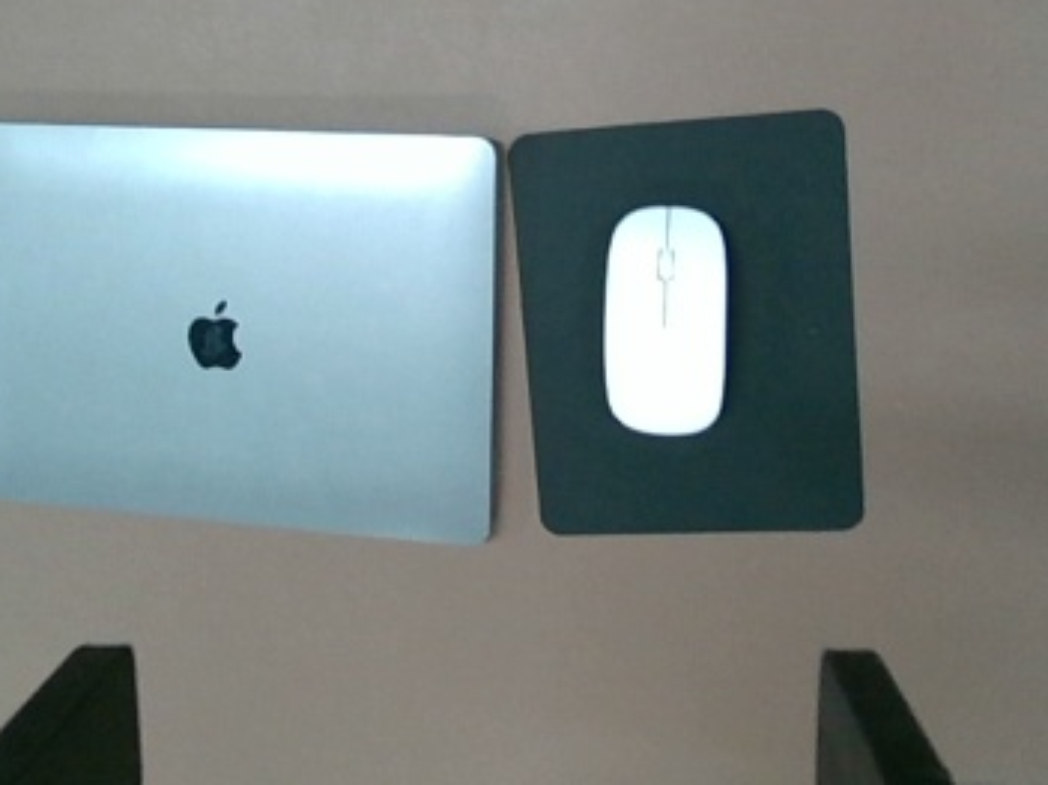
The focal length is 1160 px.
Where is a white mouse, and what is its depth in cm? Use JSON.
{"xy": [670, 246], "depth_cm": 55.4}
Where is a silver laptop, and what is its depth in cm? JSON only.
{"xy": [231, 326], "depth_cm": 61.1}
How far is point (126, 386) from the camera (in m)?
0.628
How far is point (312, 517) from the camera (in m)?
0.620
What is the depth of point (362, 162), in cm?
58.6
